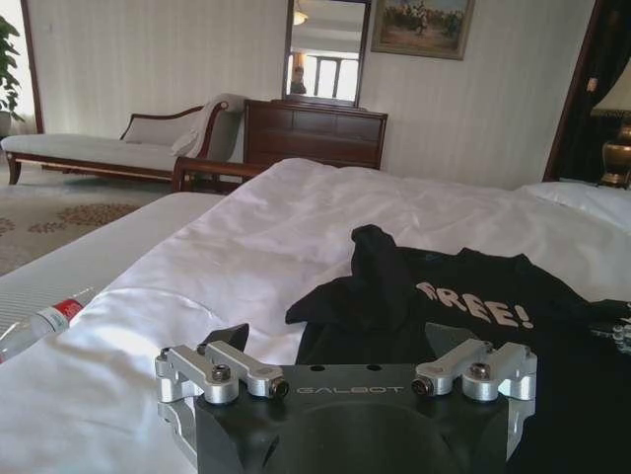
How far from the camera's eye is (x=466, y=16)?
3251 millimetres

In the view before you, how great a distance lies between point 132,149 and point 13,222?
1.121 meters

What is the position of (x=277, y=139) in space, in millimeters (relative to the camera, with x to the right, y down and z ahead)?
(-329, -847, 3211)

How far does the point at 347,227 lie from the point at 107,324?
55.1cm

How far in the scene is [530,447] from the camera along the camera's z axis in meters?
0.331

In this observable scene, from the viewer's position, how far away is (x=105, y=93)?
3654 mm

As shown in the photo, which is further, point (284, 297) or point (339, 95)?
point (339, 95)

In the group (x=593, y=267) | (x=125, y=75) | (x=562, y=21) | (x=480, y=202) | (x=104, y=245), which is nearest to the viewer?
(x=593, y=267)

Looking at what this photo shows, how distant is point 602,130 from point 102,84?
4454 millimetres

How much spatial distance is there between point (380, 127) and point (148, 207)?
2.167 m

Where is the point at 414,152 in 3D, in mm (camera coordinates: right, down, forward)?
(911, -840, 3639)

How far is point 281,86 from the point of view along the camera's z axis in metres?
3.530

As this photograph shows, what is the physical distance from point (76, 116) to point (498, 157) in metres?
4.047

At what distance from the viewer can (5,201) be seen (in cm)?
276.4

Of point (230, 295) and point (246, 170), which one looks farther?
point (246, 170)

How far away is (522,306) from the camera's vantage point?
0.575 metres

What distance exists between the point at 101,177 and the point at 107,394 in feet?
12.981

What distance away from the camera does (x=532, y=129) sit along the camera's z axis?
3.501 metres

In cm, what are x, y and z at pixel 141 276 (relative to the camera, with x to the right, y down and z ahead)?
(-21.2, 4.2, 46.6)

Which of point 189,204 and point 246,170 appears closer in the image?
point 189,204

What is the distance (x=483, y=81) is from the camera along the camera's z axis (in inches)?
134.21

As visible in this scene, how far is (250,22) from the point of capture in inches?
133.19

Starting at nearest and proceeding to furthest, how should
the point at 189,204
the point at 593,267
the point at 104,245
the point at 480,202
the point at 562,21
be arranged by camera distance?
the point at 593,267
the point at 104,245
the point at 480,202
the point at 189,204
the point at 562,21
